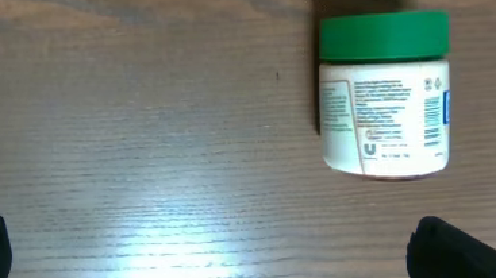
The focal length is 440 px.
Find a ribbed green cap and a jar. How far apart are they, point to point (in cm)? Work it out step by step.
Ribbed green cap: at (399, 35), depth ≈ 20.8 cm
Jar: at (384, 65), depth ≈ 21.1 cm
Difference in the image plane ≈ 1.5 cm
Depth difference = 21.1 - 20.8 = 0.3 cm
Distance = sqrt(difference in the image plane^2 + depth difference^2) = sqrt(1.5^2 + 0.3^2) = 1.5 cm
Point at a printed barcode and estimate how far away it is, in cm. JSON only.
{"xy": [433, 103], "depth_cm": 21.3}
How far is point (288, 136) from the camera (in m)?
0.275
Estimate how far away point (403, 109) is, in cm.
20.9
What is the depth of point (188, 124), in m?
0.266
